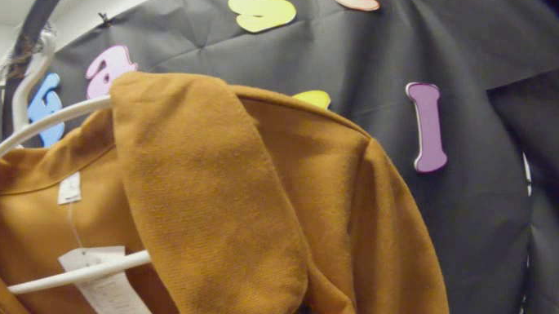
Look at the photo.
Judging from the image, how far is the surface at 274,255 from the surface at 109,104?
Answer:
About 4.2 in apart.
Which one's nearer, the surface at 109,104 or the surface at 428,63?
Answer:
The closer one is the surface at 109,104.
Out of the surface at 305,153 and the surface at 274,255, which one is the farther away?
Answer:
I think the surface at 305,153.
